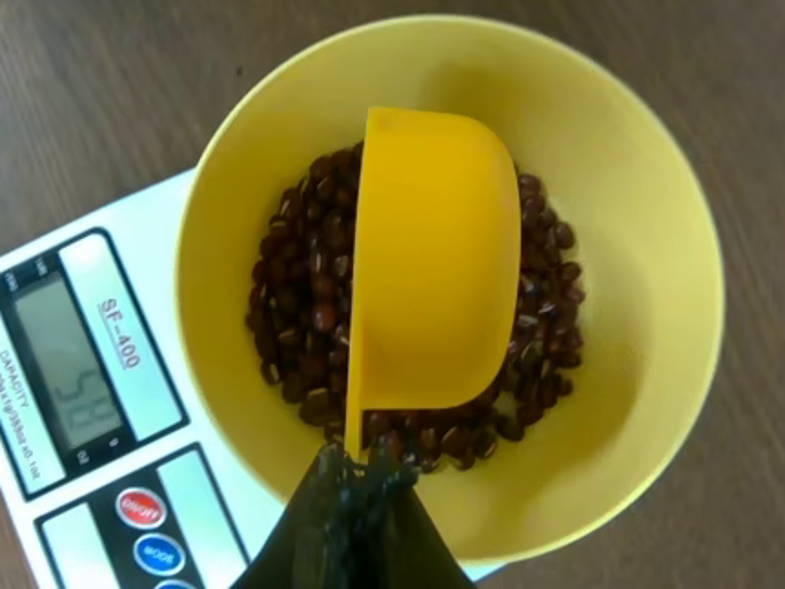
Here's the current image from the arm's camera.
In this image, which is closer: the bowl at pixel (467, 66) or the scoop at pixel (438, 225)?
scoop
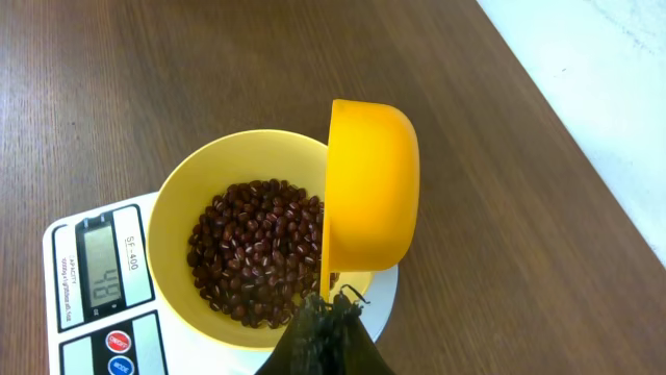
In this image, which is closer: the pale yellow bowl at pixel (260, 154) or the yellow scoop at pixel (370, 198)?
yellow scoop
